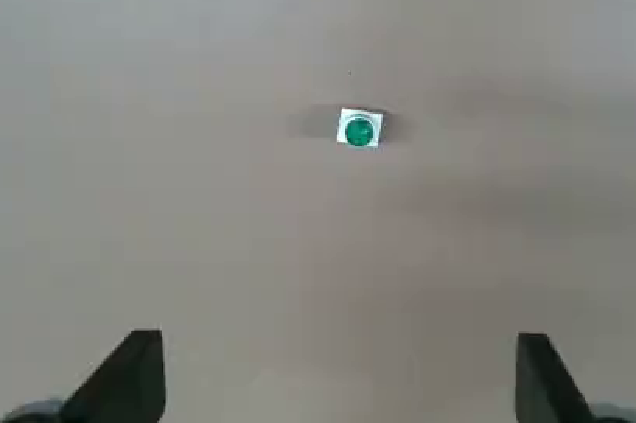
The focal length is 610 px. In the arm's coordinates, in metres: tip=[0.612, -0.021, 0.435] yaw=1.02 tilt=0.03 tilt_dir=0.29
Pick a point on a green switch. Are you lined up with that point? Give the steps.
Green switch: pixel (359, 128)
Going straight down, the gripper lands at: (362, 144)
Offset right in the picture ≈ -0.002 m
Offset up in the picture ≈ 0.011 m
Picture right, in the arm's axes = (cos(yaw), sin(yaw)) = (cos(1.02), sin(1.02)) = (0.523, 0.852)
Picture up, in the arm's axes = (-sin(yaw), cos(yaw)) = (-0.852, 0.523)
Move = offset right × picture right + offset up × picture up = -0.002 × (0.523, 0.852) + 0.011 × (-0.852, 0.523) = (-0.010, 0.004) m
New position = tip + move = (0.612, -0.021) + (-0.010, 0.004) = (0.602, -0.017) m
Length of the move = √((-0.010)² + 0.004²) = 0.011 m
Lined up (within 0.02 m)? 0.011 < 0.02, so yes
